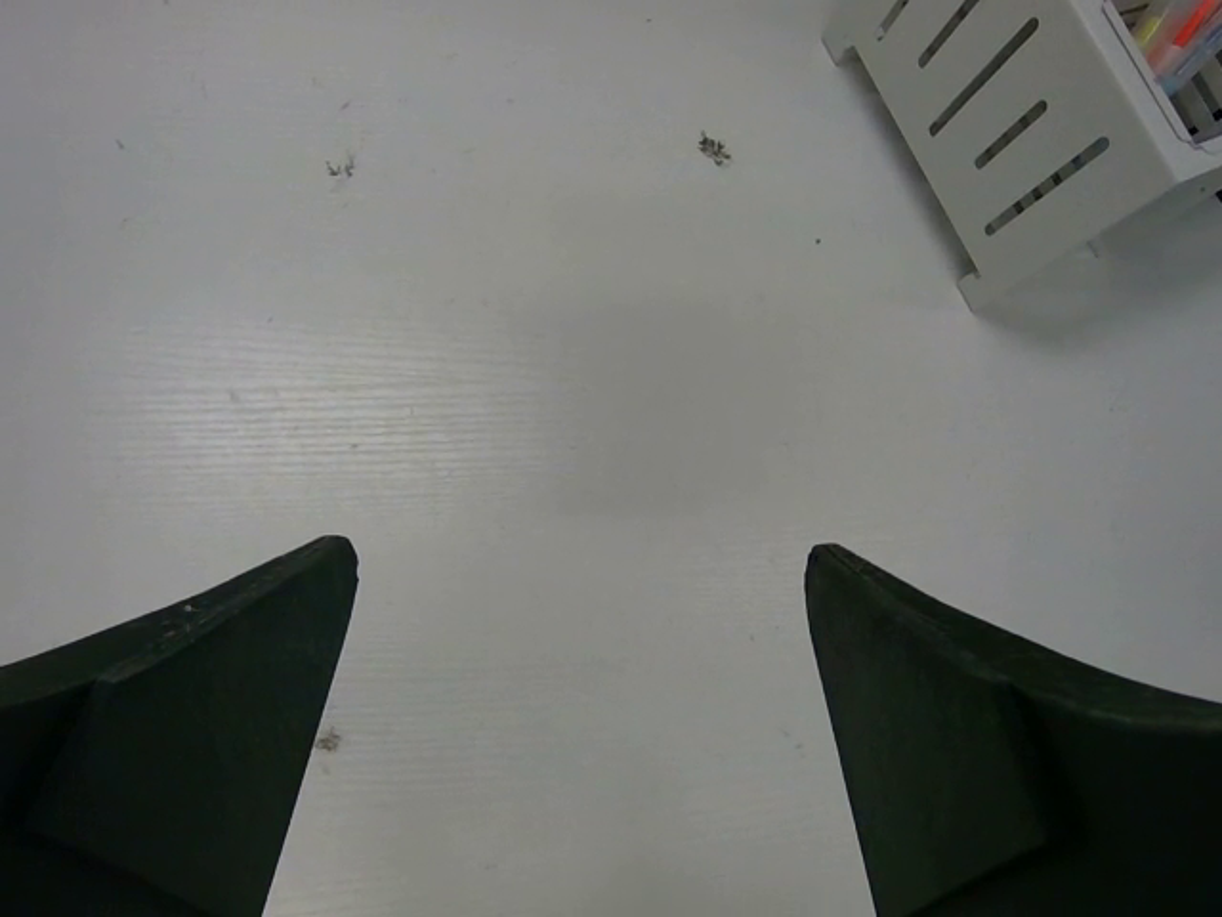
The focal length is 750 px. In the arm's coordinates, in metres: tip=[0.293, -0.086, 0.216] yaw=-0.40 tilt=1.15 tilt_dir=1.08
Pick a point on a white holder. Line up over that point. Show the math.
White holder: at (1028, 106)
Where the gripper would land: (506, 618)
Gap right in the picture ≈ 0.224 m
Gap up in the picture ≈ 0.231 m
Picture right, in the arm's axes = (cos(yaw), sin(yaw)) = (cos(-0.40), sin(-0.40)) = (0.921, -0.389)
Picture up, in the arm's axes = (-sin(yaw), cos(yaw)) = (0.389, 0.921)
Move = gap right × picture right + gap up × picture up = 0.224 × (0.921, -0.389) + 0.231 × (0.389, 0.921) = (0.296, 0.126) m
Goal = tip + move = (0.293, -0.086) + (0.296, 0.126) = (0.589, 0.040) m
Distance to move = √(0.296² + 0.126²) = 0.322 m
Lined up before the move (within 0.02 m)? 0.322 ≥ 0.02, so no
